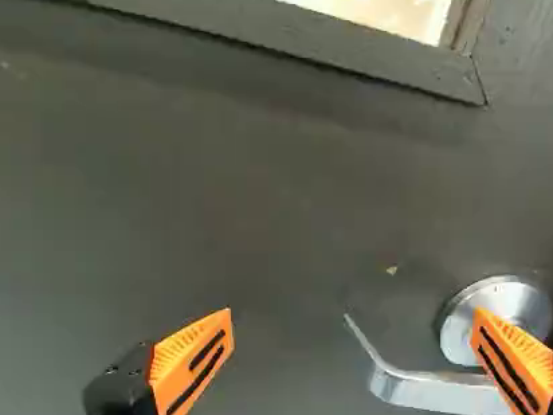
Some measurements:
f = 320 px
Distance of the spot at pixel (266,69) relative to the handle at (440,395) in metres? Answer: 0.199 m
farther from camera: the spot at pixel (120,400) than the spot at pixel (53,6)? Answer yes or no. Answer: No
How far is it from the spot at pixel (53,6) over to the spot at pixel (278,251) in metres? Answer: 0.162 m
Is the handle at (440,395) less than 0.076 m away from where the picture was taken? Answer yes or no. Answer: No
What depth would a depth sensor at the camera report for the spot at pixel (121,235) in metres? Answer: 0.220 m
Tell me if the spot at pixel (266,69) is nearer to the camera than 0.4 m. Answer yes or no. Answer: Yes
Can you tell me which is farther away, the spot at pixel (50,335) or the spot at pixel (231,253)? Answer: The spot at pixel (50,335)
